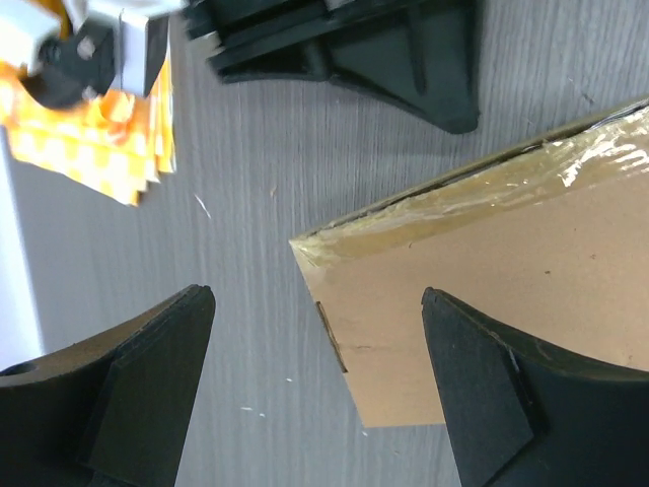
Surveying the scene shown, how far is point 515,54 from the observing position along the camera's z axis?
0.647 ft

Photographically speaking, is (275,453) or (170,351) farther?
(275,453)

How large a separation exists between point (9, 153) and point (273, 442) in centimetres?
45.2

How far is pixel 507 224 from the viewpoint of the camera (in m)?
0.187

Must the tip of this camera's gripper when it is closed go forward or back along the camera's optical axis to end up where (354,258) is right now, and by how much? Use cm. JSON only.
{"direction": "forward", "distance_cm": 8.2}

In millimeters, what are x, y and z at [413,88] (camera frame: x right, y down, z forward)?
(37, -66, 168)

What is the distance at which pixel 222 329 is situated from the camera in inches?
13.91

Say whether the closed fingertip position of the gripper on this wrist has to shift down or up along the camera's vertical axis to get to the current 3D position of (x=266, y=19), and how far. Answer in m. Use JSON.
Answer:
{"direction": "up", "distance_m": 0.091}

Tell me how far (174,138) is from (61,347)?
368mm

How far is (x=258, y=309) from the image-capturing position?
32.6 cm

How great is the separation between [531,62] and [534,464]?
190 mm

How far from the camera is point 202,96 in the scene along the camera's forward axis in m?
0.303

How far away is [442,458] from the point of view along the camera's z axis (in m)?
0.273

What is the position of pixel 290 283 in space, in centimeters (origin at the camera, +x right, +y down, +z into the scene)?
(-2.6, 2.9, 30.3)

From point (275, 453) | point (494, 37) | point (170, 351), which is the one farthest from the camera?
point (275, 453)

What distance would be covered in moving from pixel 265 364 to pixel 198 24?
0.902 feet

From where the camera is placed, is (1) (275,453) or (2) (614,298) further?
(1) (275,453)

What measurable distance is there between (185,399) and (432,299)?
8.4cm

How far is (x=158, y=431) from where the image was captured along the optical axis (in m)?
0.099

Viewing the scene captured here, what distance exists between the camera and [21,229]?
49.7 cm

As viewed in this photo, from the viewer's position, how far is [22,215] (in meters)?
0.487

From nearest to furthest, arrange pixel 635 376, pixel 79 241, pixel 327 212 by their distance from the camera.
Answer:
pixel 635 376
pixel 327 212
pixel 79 241

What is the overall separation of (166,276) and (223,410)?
0.139 metres

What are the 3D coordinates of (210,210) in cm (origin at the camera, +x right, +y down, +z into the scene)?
(-9.4, -2.9, 32.7)

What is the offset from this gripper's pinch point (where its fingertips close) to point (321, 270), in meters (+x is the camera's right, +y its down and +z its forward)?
(0.001, -0.003, 0.095)

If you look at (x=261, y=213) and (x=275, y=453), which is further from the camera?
(x=275, y=453)

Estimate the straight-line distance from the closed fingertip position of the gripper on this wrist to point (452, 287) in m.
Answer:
0.091
